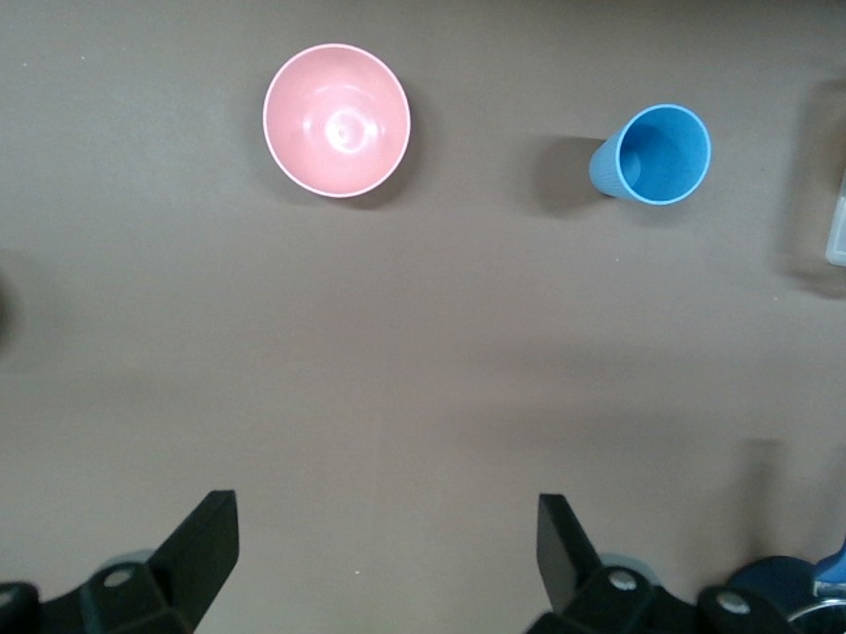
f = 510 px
Judging by the image, how wide do you think the bowl is? In centimetres, please. Tell me briefly.
Roughly 13.5cm.
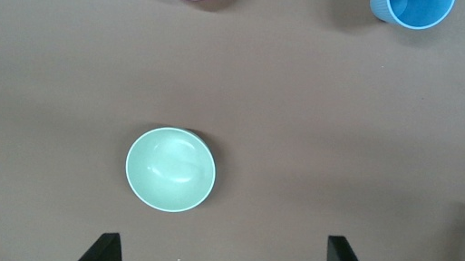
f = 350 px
Judging by the image, how wide do you think the green bowl is? In centimetres, please. Tell me briefly.
Roughly 13.7cm.
